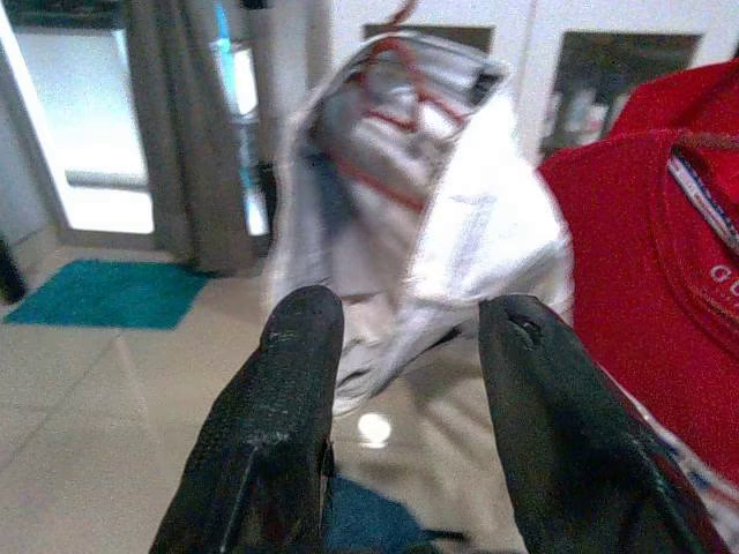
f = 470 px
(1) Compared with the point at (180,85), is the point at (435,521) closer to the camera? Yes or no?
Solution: Yes
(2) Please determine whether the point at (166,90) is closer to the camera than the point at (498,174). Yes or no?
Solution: No
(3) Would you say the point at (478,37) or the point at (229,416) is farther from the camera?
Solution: The point at (478,37)
